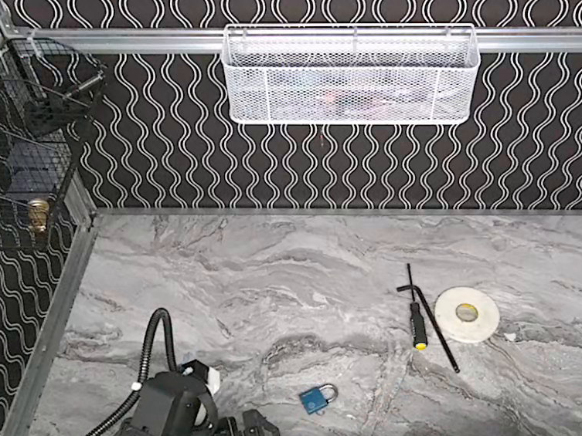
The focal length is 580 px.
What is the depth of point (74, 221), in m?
1.24
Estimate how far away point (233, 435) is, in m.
0.69
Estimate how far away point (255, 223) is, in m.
1.20
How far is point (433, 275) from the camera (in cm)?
111.8
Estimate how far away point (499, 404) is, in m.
0.95
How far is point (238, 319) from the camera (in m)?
1.06
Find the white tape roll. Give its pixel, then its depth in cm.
(469, 316), 106.0 cm
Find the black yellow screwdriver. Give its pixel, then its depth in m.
(416, 329), 1.014 m
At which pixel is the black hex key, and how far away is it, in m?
(414, 287), 1.095 m
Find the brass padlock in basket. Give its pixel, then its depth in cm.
(38, 206), 82.6 cm
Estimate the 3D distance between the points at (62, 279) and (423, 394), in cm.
75.6
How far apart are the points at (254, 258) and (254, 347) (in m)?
0.20
